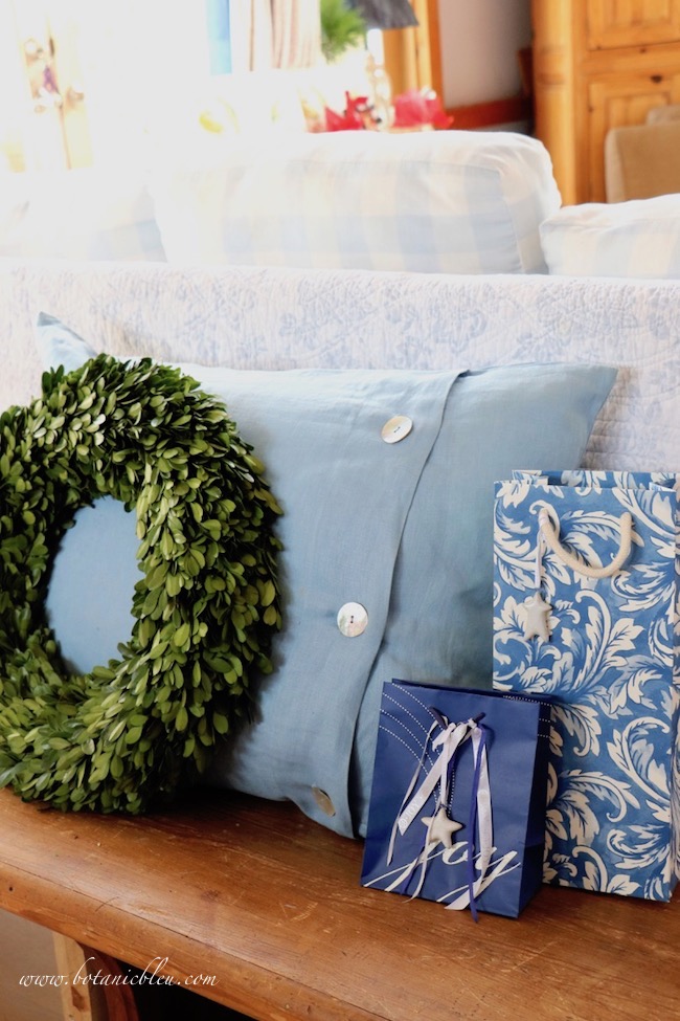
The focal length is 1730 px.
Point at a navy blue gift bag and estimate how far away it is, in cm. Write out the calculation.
Location: (457, 798)
Endpoints: (457, 689), (459, 909)
Size in pixels = √((459 - 457)² + (909 - 689)²) = 220 px
Physical size ≈ 17.8 cm
Depth = focal length · physical size / size in pixels = 1730 · 17.8 / 220 = 140.0 cm
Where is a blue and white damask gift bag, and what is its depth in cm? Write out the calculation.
Location: (597, 666)
Endpoints: (575, 471), (626, 892)
Size in pixels = √((626 - 575)² + (892 - 471)²) = 424 px
Physical size ≈ 34.2 cm
Depth = focal length · physical size / size in pixels = 1730 · 34.2 / 424 = 139.5 cm
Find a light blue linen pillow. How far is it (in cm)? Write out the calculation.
Location: (364, 548)
Endpoints: (230, 786), (460, 376)
Size in pixels = √((460 - 230)² + (786 - 376)²) = 470 px
Physical size ≈ 40.8 cm
Depth = focal length · physical size / size in pixels = 1730 · 40.8 / 470 = 150.2 cm
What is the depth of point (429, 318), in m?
1.662
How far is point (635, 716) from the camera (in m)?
1.387
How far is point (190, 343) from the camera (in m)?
1.831
